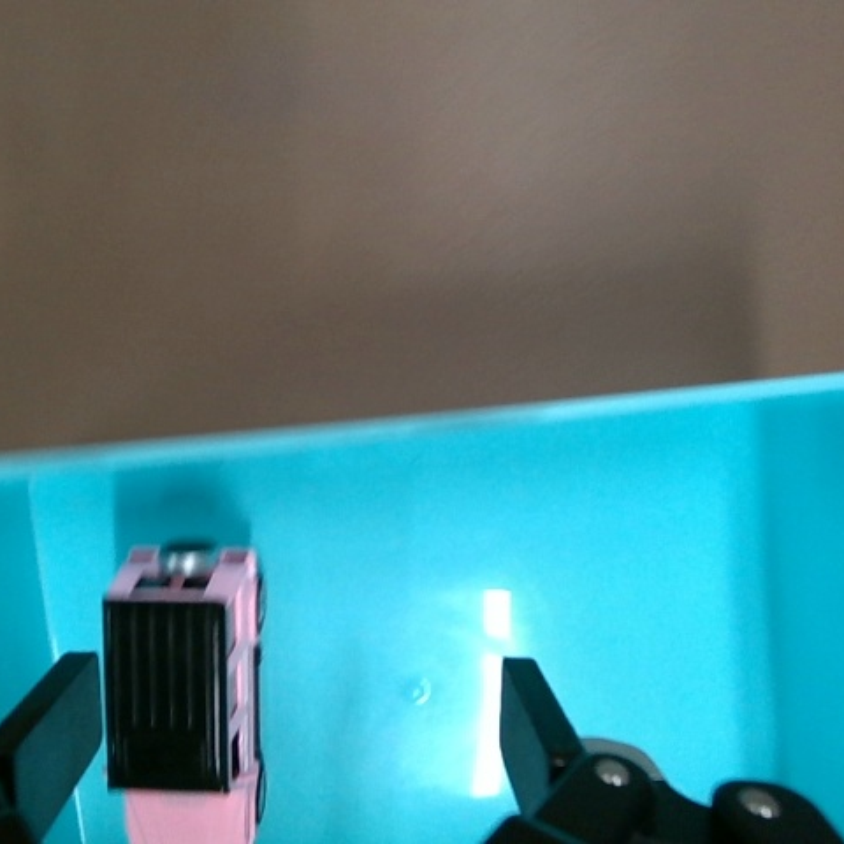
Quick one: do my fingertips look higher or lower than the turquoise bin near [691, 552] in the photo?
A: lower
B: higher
A: lower
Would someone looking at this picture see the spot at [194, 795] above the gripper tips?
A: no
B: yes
A: no
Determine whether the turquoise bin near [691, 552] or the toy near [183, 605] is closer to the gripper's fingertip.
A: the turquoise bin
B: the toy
B: the toy
